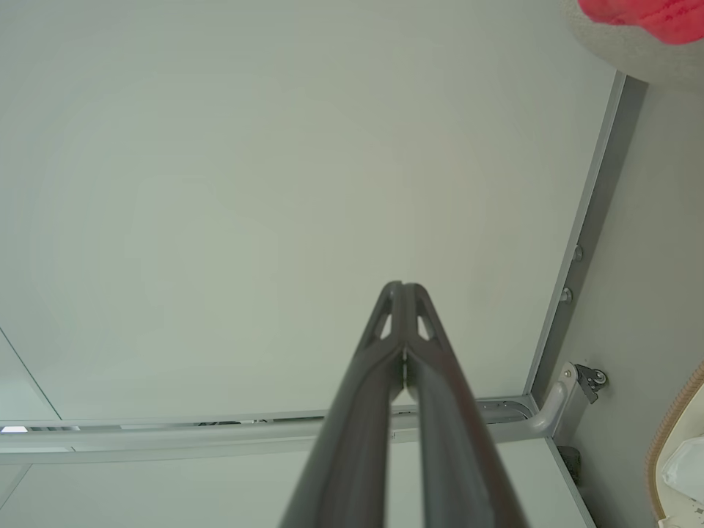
<question>The spot at pixel (390,34) and the spot at pixel (94,241): which is further from the camera?</question>
<answer>The spot at pixel (94,241) is further.</answer>
<question>How far is the spot at pixel (94,241) away from the spot at pixel (211,158)?</question>
<answer>Looks like 27.6 cm.</answer>
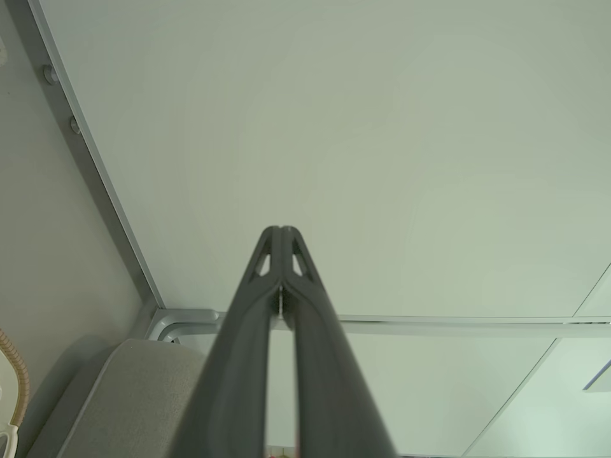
<question>How far is the spot at pixel (244,51) away from the spot at pixel (63,30)?</question>
<answer>Looks like 30.6 cm.</answer>
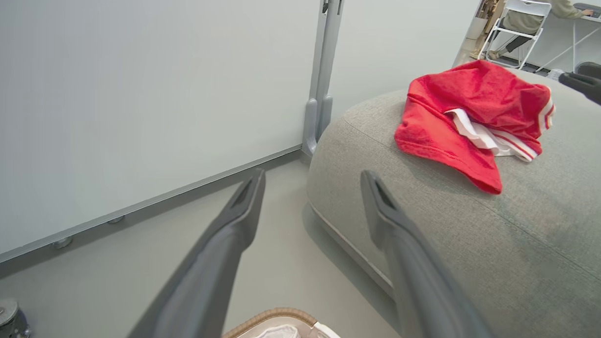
<question>How far is the spot at pixel (162,231) away from the spot at pixel (554,35)?</question>
<answer>Looks like 404.4 cm.</answer>
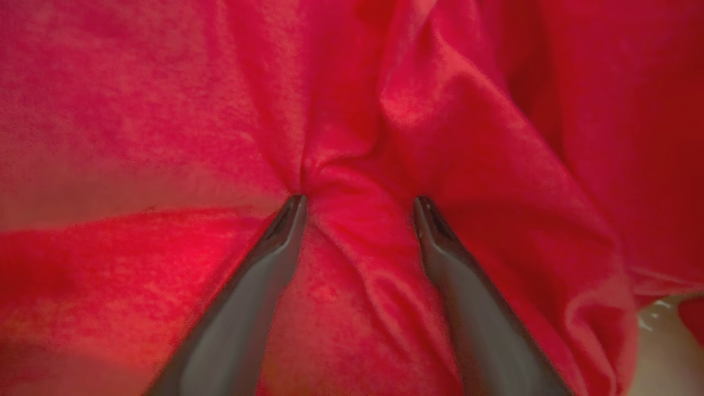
<question>How far is the spot at pixel (478,307) away from the spot at pixel (434,245)?</question>
<answer>Looks like 2.2 cm.</answer>
